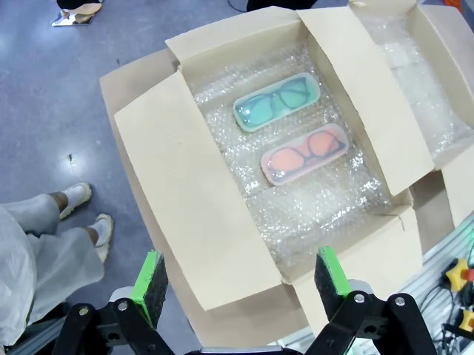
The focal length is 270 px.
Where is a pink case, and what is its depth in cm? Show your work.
Pixel: (305, 153)
Edge pixels: (297, 138), (312, 170)
Span in the image = √((312 − 297)² + (170 − 138)²) = 35 px
Actual span ≈ 6.4 cm
Depth = focal length × actual span / span in the image = 270 × 6.4 / 35 = 49.4 cm
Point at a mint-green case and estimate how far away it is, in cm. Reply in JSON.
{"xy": [278, 101], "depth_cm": 45.7}
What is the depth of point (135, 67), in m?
0.467
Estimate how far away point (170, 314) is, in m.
1.235
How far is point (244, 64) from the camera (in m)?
0.483
